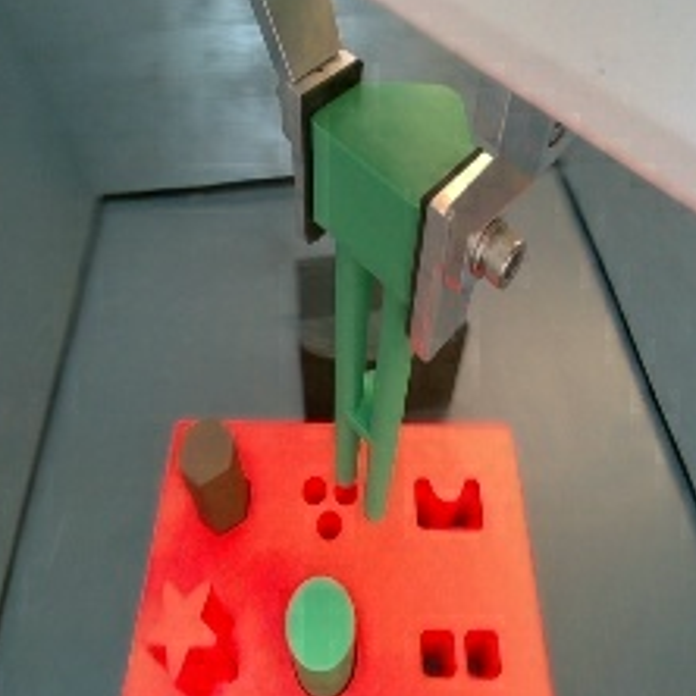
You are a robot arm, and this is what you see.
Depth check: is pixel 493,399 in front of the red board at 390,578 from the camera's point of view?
No.
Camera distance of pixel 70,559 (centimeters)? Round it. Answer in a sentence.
Pixel 70,559 has a depth from the camera of 34 centimeters.
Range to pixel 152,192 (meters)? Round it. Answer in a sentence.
From where the picture was taken, pixel 152,192 is about 0.52 meters away.
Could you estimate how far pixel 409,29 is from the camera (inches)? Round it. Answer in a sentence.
From where the picture was taken, pixel 409,29 is about 20 inches away.
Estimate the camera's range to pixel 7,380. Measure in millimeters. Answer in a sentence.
The range from the camera to pixel 7,380 is 372 millimeters.
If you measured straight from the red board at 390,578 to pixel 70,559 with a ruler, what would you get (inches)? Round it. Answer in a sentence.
The red board at 390,578 and pixel 70,559 are 9 inches apart.
